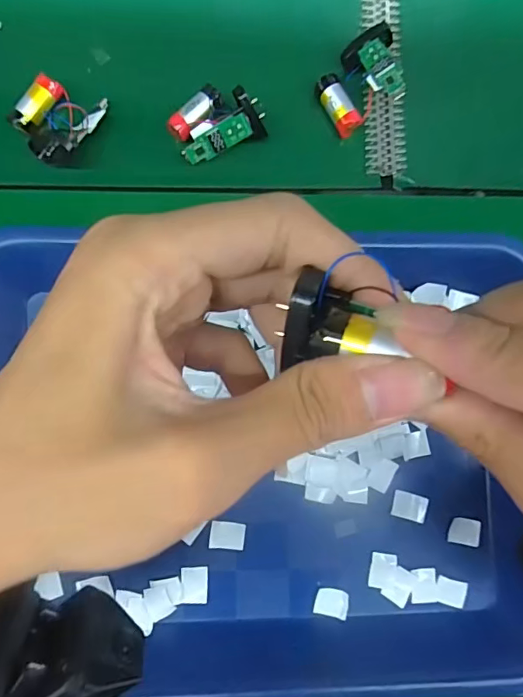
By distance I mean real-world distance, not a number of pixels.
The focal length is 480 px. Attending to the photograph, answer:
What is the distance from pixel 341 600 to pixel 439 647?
0.065 metres

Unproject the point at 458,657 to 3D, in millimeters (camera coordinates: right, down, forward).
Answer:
(114, 178, 274)

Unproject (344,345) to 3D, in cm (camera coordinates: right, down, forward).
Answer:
(2.0, -0.1, 11.6)

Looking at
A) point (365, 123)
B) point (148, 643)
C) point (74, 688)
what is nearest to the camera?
point (74, 688)

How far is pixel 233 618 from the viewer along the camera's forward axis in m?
0.279

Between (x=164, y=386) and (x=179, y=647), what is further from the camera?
(x=179, y=647)

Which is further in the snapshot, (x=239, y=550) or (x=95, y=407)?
(x=239, y=550)

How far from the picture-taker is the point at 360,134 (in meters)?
0.312

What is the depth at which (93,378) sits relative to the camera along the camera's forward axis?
0.102 meters

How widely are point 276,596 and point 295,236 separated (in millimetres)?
239

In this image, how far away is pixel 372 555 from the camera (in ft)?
0.937

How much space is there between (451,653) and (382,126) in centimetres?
32.5

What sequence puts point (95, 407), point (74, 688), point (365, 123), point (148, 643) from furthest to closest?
point (365, 123) → point (148, 643) → point (74, 688) → point (95, 407)

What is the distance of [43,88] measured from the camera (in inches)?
11.15

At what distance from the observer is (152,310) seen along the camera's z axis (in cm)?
11.0

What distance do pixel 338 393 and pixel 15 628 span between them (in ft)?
0.421

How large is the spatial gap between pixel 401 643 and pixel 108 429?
279mm

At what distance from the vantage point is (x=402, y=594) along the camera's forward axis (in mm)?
283

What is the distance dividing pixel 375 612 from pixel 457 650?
0.050 meters

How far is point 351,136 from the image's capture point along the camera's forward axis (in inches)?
12.32

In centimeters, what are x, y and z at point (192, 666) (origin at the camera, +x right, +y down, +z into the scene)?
(-3.9, 18.2, 27.3)

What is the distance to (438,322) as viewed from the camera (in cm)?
10.5

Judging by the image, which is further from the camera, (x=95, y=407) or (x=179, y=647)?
(x=179, y=647)
